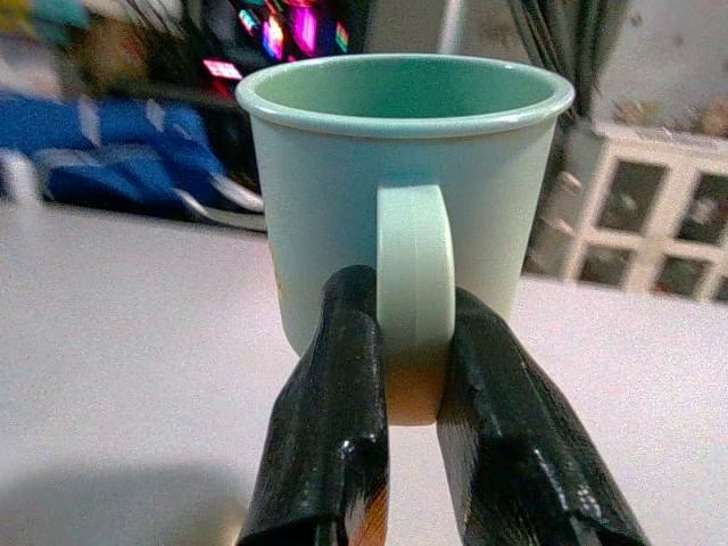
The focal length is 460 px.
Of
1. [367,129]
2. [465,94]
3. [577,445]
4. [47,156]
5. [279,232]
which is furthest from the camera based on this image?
[47,156]

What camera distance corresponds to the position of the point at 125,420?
10.89 inches

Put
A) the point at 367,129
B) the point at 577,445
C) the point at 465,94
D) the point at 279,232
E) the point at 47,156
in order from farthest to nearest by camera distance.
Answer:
1. the point at 47,156
2. the point at 465,94
3. the point at 279,232
4. the point at 367,129
5. the point at 577,445

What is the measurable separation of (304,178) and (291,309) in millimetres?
47

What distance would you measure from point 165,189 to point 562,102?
25.64 inches

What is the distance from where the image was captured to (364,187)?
3.94 inches

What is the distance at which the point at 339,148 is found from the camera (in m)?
0.10

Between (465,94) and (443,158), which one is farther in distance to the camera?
(465,94)

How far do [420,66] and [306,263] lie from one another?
0.09 m

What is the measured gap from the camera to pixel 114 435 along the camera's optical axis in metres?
0.26

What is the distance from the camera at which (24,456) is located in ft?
0.79

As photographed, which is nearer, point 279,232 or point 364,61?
point 279,232

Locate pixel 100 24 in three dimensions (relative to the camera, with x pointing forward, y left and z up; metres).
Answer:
(0.960, 0.549, 0.502)

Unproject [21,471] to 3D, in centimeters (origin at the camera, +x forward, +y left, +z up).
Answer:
(23.4, 17.4, -10.4)

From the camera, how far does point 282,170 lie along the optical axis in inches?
4.46

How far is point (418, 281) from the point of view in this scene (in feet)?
0.24

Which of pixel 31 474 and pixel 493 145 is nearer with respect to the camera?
pixel 493 145

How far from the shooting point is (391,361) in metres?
0.07

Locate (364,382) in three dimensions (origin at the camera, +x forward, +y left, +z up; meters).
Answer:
(0.062, 0.000, -0.016)

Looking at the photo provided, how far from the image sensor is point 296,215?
0.386ft

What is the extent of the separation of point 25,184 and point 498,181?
683mm

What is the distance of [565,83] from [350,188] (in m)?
0.07
